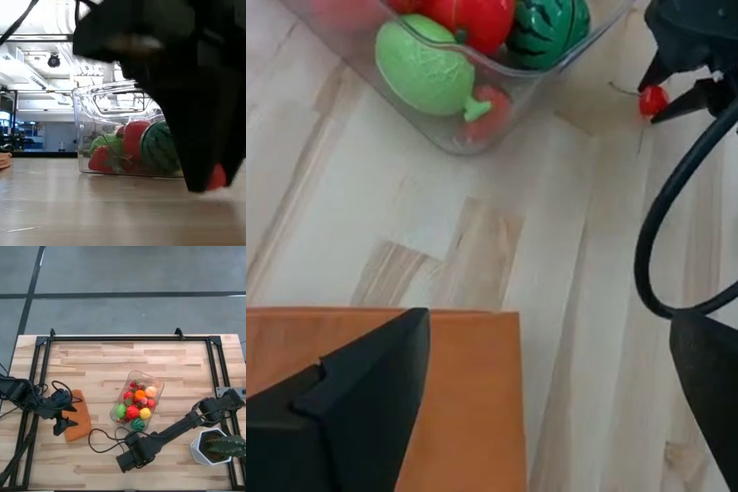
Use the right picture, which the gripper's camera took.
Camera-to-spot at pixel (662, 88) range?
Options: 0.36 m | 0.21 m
0.36 m

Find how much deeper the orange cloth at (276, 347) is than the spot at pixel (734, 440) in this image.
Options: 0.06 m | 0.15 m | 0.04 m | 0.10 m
0.15 m

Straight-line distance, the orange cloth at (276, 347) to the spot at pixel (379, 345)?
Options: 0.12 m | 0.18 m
0.18 m

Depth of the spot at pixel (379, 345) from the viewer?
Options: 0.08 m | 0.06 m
0.08 m

